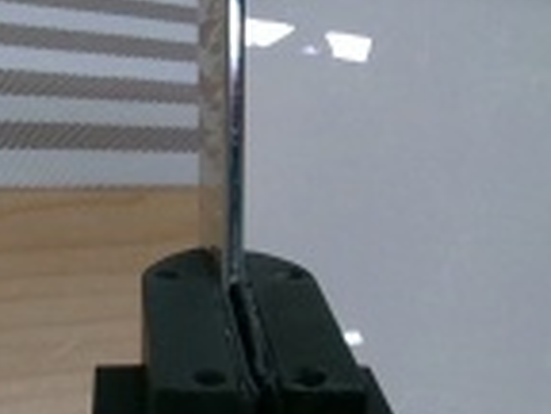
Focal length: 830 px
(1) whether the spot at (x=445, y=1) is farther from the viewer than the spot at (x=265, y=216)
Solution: Yes
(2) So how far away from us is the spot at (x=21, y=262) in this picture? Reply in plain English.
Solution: 21.6 centimeters from the camera.
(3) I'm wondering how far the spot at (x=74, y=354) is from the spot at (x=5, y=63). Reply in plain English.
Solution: Close to 10.7 centimeters.
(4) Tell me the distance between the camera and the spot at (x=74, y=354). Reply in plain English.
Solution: Roughly 20.8 centimeters from the viewpoint.
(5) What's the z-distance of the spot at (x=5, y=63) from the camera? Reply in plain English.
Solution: The spot at (x=5, y=63) sits about 26.4 centimeters away.
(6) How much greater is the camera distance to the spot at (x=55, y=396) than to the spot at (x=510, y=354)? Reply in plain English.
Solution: Just about 2.8 centimeters.
